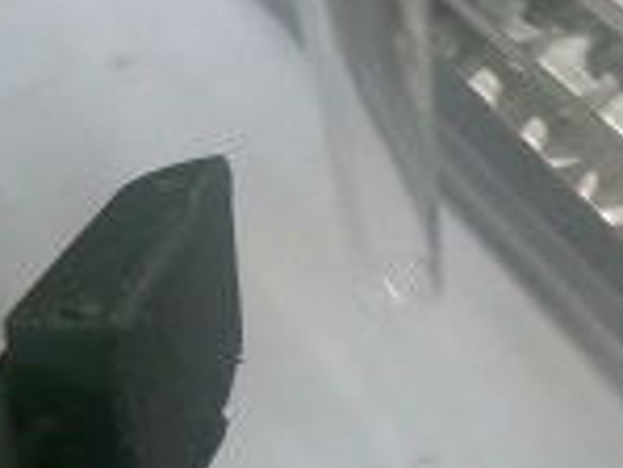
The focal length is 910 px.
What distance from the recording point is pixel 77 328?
73 mm

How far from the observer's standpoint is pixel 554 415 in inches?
7.45

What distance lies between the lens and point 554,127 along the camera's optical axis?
20.3 centimetres

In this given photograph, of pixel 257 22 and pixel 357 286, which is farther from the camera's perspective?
pixel 257 22

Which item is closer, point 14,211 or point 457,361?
point 457,361

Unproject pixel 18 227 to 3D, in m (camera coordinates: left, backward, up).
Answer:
(0.073, -0.242, 0.002)

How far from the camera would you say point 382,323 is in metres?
0.209

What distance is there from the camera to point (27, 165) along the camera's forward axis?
25.4 centimetres

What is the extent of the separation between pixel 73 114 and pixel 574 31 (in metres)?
0.143

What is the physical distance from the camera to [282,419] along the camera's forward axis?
0.199m

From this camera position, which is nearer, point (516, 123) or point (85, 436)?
point (85, 436)

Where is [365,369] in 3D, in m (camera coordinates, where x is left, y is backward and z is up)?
(-0.013, -0.203, -0.030)

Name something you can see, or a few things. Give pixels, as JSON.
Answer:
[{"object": "tube", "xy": [386, 127]}]

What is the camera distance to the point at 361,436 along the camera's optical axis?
0.194 meters

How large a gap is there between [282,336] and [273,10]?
0.110 metres

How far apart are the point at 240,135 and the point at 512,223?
7.8 centimetres

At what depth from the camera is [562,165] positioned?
0.205m

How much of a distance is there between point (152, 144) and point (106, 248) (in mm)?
170
